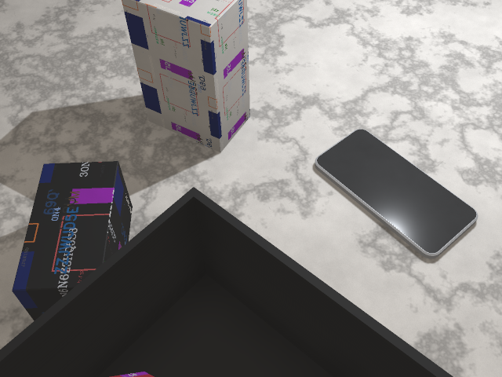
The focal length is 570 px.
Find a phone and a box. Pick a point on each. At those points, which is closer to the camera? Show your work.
Phone: pixel (397, 192), depth ≈ 56.6 cm
Box: pixel (70, 230), depth ≈ 46.9 cm
Comparison: 46.9 < 56.6
Answer: box
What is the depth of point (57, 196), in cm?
49.1
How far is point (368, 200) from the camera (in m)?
0.560
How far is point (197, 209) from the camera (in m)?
0.438
